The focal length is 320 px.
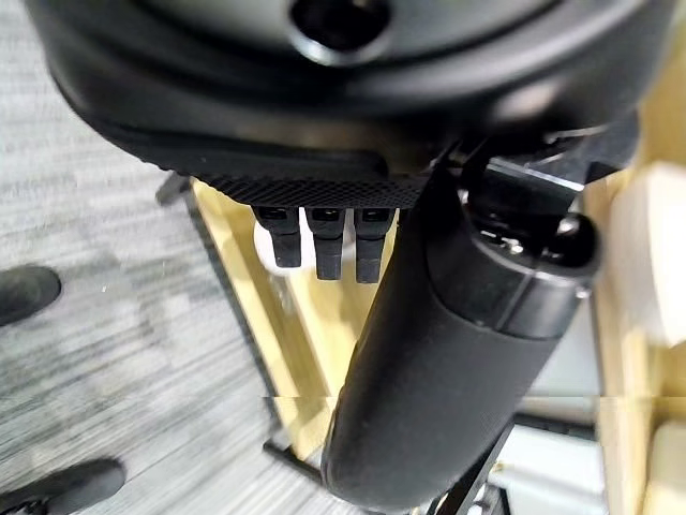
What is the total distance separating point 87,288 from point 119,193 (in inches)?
6.54

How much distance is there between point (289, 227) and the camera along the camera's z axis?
0.150 m

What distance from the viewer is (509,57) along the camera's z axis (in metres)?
0.040

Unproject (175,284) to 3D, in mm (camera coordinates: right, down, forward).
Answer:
(-342, 28, 613)

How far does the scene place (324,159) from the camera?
0.056 metres

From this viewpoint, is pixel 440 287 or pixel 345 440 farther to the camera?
pixel 345 440

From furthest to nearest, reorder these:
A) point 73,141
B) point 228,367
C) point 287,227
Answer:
point 228,367, point 73,141, point 287,227

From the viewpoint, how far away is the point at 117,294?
21.82 inches

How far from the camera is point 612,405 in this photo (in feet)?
0.773

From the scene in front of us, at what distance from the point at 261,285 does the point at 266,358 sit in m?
0.143

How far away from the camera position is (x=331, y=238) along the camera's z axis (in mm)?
166

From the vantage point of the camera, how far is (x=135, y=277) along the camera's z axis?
22.55 inches

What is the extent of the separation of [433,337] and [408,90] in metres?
0.036

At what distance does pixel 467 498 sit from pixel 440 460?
46.5 cm

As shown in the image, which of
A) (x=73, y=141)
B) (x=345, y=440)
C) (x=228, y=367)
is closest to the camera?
(x=345, y=440)

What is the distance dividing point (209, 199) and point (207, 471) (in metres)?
0.516

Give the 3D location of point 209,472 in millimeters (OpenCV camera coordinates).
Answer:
(-287, 392, 635)

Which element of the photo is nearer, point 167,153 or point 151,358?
point 167,153

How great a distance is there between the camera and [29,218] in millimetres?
488

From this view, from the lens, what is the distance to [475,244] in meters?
0.048

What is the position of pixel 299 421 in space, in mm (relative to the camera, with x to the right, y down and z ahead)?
(-117, 302, 655)

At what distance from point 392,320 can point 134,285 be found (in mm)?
647

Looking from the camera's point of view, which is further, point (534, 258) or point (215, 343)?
point (215, 343)
